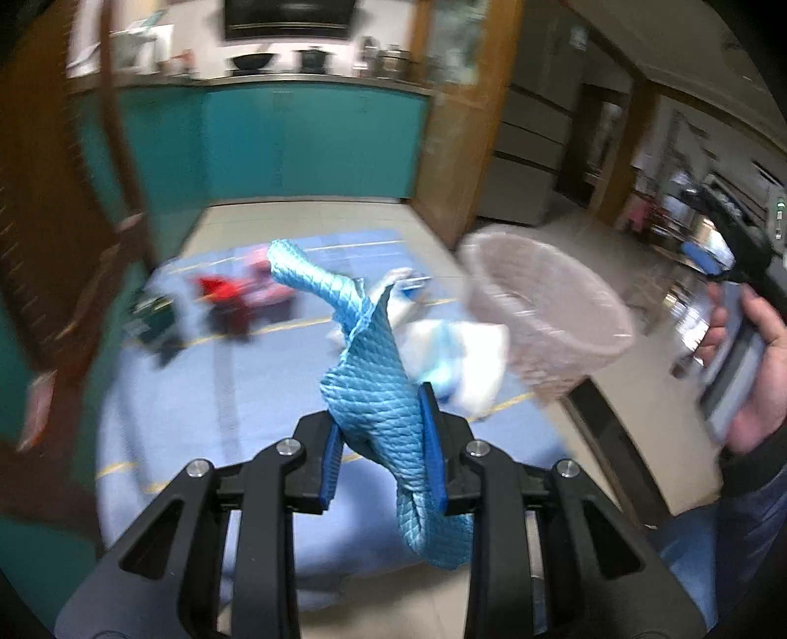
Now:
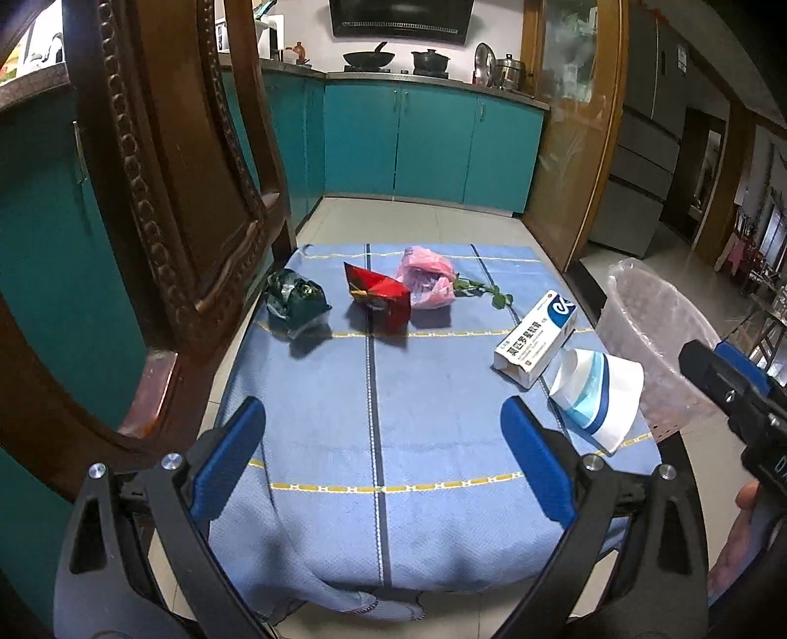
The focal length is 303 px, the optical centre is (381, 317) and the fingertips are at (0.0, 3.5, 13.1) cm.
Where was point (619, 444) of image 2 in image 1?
[491, 408]
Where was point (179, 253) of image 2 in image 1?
[45, 287]
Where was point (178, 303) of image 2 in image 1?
[47, 331]
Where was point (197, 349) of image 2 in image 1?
[69, 371]
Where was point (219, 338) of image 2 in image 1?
[87, 358]
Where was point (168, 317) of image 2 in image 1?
[37, 346]
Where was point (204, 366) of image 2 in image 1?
[76, 385]
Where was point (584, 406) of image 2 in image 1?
[436, 377]
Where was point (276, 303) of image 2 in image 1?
[136, 320]
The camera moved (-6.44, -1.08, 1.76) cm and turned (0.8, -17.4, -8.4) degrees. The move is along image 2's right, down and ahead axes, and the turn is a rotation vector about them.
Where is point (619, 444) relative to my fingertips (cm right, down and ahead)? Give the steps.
Same point in image 1: (491, 408)
Lens distortion: too large to triangulate
Estimated depth ≈ 18.7 cm
Right of the camera ≈ 21.0 cm
Down from the camera ≈ 11.2 cm
Offset = (right, down, depth) - fingertips = (21.0, 11.2, 18.7) - (0.0, 3.5, 13.1) = (21.0, 7.7, 5.6) cm
Between the fingers? no
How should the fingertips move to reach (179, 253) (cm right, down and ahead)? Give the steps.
Same point in image 1: (45, 287)
Lens distortion: too large to triangulate
Estimated depth ≈ 15.8 cm
Right of the camera ≈ -12.8 cm
Down from the camera ≈ -4.1 cm
Offset = (right, down, depth) - fingertips = (-12.8, -4.1, 15.8) - (0.0, 3.5, 13.1) = (-12.8, -7.6, 2.7) cm
Between the fingers? no
